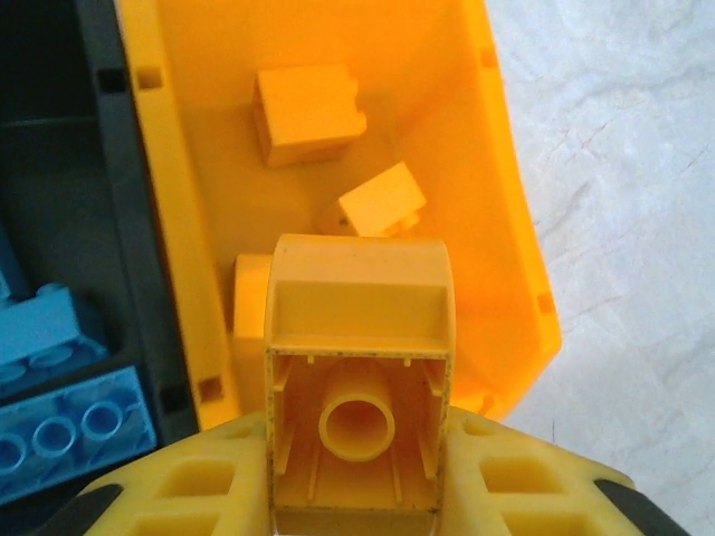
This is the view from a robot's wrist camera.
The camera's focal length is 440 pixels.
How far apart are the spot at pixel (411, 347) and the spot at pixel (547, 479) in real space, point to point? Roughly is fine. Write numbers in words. three centimetres
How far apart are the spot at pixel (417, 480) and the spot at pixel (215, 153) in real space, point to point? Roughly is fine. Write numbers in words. seventeen centimetres
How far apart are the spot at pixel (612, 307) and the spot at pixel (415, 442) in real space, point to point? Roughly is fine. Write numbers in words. twenty-three centimetres
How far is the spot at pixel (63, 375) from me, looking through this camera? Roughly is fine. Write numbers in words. seventeen centimetres
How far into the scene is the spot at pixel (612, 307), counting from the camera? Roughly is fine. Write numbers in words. twenty-six centimetres
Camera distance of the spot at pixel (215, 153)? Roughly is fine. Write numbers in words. twenty centimetres
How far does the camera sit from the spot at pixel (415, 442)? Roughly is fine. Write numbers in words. eight centimetres
